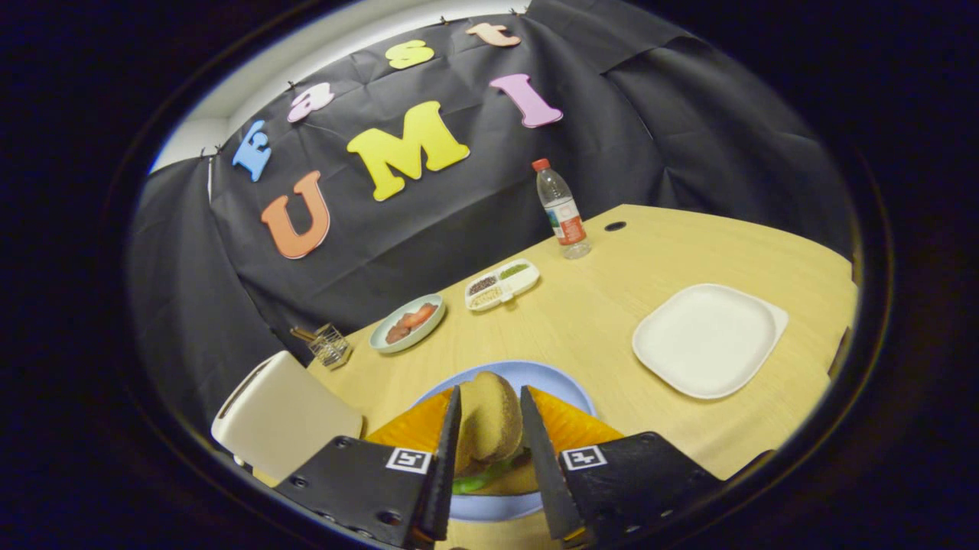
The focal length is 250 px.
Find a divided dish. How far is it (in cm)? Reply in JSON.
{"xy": [502, 284], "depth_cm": 50.9}
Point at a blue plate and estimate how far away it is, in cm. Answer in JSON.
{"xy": [558, 382], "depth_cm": 20.6}
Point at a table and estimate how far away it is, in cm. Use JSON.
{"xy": [612, 305], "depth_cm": 31.4}
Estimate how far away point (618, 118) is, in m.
0.64
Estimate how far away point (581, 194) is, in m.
0.78
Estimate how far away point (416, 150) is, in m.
0.66
